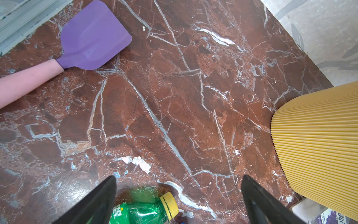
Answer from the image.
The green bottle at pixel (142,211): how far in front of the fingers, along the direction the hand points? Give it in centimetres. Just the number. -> 3.3
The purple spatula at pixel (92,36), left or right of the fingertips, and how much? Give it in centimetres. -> left 11.9
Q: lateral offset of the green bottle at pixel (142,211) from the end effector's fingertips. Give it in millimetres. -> left 46
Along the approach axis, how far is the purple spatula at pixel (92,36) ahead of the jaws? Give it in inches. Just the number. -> 5.7
